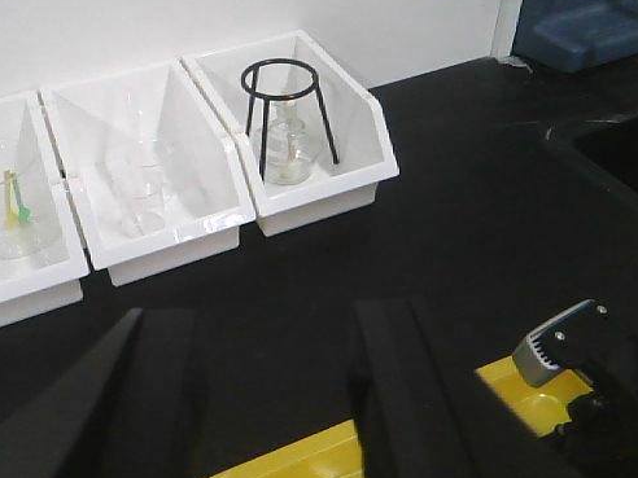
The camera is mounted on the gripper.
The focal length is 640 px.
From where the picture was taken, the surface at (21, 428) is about 3 inches away.
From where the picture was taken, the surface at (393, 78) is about 35 inches away.
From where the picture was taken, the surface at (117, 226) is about 26 inches away.
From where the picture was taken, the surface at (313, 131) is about 28 inches away.
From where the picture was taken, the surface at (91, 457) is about 3 inches away.
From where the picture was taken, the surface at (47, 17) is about 24 inches away.
